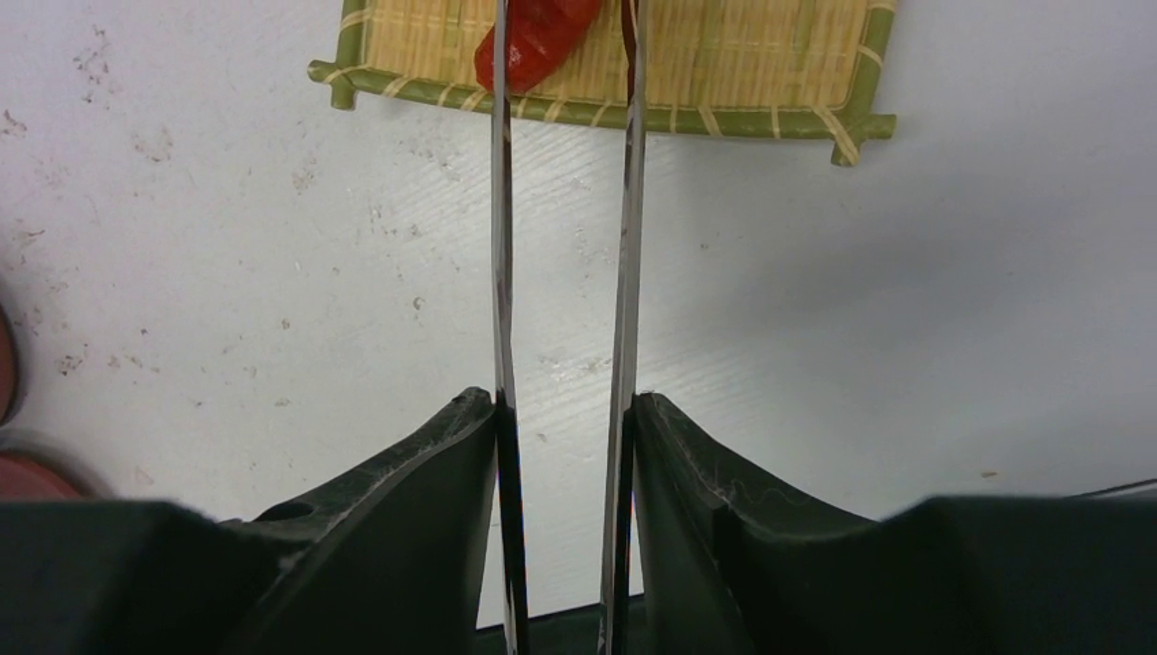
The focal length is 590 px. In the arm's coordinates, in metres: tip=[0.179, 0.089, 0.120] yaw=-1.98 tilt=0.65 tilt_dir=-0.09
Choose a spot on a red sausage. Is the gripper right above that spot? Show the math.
Red sausage: at (551, 41)
Spot straight below the gripper: (629, 300)
Gap right in the image ≈ -0.026 m
Gap up in the image ≈ 0.101 m
Image right, in the arm's axes = (cos(yaw), sin(yaw)) = (cos(-1.98), sin(-1.98)) = (-0.398, -0.917)
Image up, in the arm's axes = (-sin(yaw), cos(yaw)) = (0.917, -0.398)
Move = gap right × image right + gap up × image up = -0.026 × (-0.398, -0.917) + 0.101 × (0.917, -0.398) = (0.103, -0.016) m
New position = tip + move = (0.179, 0.089) + (0.103, -0.016) = (0.282, 0.073) m
Length of the move = √(0.103² + (-0.016)²) = 0.104 m
Lined up (within 0.02 m)? 0.104 ≥ 0.02, so no
